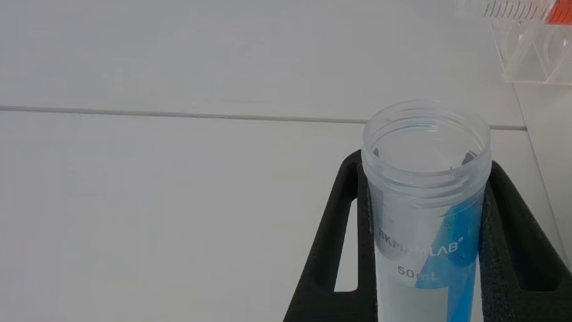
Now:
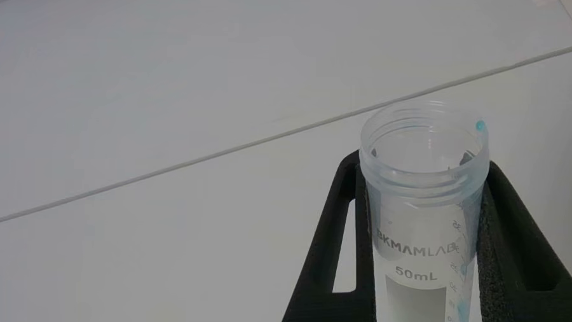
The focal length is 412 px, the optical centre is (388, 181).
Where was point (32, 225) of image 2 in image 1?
out of view
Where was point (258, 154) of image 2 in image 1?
[200, 128]
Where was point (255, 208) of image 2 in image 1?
[181, 180]
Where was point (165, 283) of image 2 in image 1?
[49, 232]
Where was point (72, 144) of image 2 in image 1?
out of view
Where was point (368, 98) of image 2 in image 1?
[327, 111]
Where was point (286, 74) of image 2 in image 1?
[252, 61]
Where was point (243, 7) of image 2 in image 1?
out of view
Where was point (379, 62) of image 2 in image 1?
[346, 81]
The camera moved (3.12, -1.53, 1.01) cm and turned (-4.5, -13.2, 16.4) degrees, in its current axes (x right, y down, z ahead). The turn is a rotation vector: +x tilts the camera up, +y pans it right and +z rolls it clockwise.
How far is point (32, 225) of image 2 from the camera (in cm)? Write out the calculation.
Same point in image 1: out of view, so can't triangulate
Depth ≈ 43.2 cm
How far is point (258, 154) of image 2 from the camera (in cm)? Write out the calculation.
Same point in image 1: (200, 128)
Lens distortion: small
With the camera's turn undone = (200, 128) rotated by (4.5, 13.2, -16.4) degrees = (292, 139)
Shift in x = 292 - 258 = 34 px
Pixels from centre = 292 - 388 = -96 px
Depth = (focal length × move right - pixels from centre × move ahead) / shift = (412 × 3.12 - (-96) × 1.01) / 34 = (1285.44 - (-96.96)) / 34 = 1382.4 / 34 = 40.7 cm
